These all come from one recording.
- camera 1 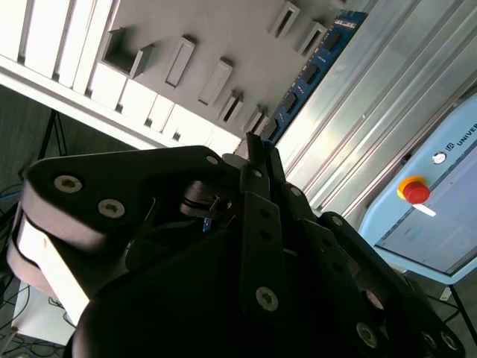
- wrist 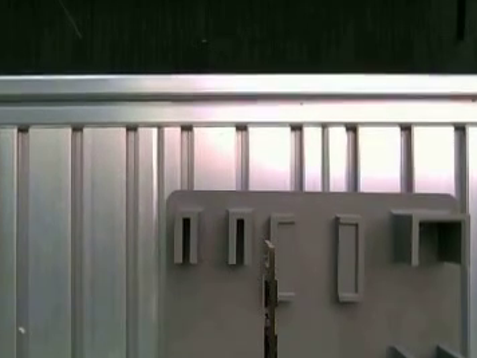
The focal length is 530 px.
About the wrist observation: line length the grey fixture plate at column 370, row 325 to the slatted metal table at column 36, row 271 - 23.9 centimetres
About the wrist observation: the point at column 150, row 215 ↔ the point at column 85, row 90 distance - 10.1 centimetres
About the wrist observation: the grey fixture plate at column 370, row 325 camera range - 36.9 centimetres
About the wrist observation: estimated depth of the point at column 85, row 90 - 38.0 centimetres
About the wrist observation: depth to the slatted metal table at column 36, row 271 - 37.5 centimetres
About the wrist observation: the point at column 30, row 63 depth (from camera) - 119.3 centimetres
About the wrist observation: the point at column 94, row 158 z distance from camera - 38.0 centimetres
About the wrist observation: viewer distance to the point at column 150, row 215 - 37.7 centimetres
